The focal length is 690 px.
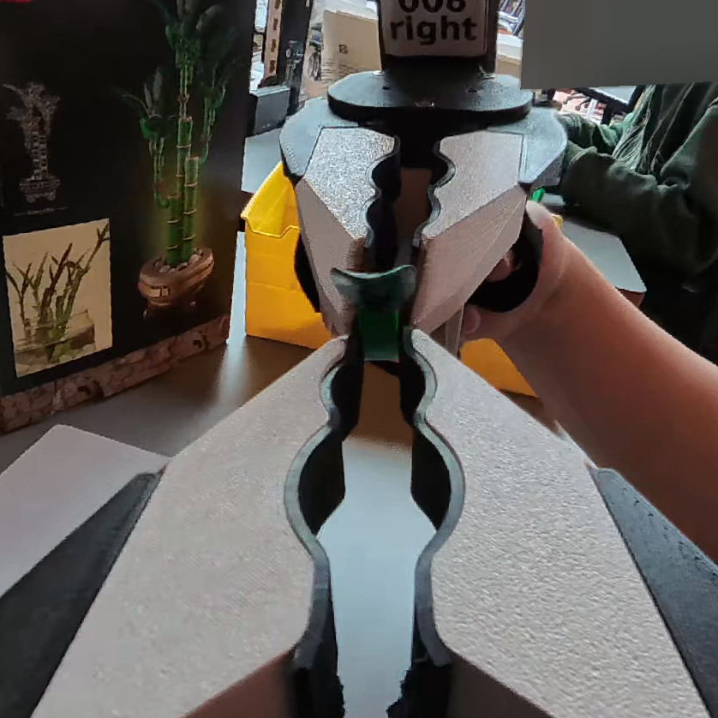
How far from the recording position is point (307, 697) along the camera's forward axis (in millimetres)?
71

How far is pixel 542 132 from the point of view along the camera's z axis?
0.225 meters

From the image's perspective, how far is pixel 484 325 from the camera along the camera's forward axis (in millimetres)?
296

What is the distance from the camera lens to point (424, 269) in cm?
16.2

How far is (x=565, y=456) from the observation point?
0.317 feet

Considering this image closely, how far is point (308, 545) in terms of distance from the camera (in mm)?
83

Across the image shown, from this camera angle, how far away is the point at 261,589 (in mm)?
77

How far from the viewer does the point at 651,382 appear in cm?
33.7

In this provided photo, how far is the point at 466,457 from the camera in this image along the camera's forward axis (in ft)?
0.316
